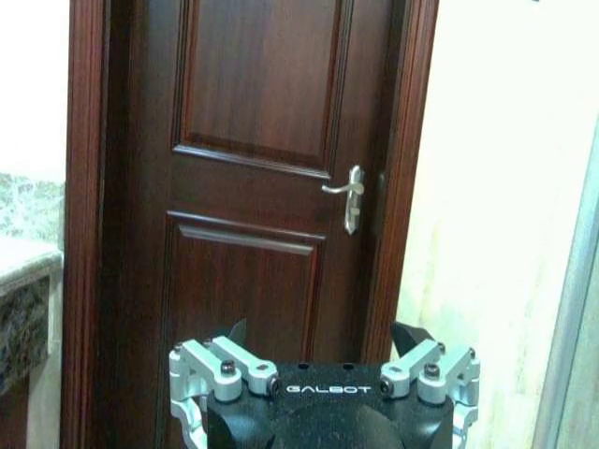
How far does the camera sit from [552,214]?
2.591 ft

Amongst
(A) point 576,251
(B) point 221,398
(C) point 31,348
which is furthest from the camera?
(A) point 576,251

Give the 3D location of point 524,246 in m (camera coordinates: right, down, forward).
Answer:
(0.577, 0.035, 0.793)

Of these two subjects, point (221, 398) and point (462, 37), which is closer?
point (221, 398)

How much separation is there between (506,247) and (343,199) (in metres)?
0.43

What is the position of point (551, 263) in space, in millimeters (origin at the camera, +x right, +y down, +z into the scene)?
(657, 69, 804)

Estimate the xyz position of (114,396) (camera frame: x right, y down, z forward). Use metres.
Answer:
(-0.517, 0.344, 0.834)

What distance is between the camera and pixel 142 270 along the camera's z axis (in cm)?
81.6

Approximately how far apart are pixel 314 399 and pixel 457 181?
0.76 m

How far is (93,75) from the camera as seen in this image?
2.151 ft

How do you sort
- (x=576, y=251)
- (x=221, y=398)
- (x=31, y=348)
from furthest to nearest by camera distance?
(x=576, y=251) → (x=31, y=348) → (x=221, y=398)

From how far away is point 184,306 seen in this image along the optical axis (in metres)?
0.84

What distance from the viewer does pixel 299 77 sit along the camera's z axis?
80.1 cm

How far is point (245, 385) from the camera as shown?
130 mm

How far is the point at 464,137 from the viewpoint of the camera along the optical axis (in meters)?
0.75

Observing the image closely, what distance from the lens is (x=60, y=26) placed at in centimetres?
65.8

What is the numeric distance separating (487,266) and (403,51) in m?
0.46

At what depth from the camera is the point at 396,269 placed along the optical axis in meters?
0.76

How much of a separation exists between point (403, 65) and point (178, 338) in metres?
0.79

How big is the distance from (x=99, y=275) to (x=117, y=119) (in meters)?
0.28

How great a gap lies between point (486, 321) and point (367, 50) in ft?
2.05

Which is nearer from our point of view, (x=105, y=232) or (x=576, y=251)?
(x=105, y=232)

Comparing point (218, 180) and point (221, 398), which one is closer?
point (221, 398)
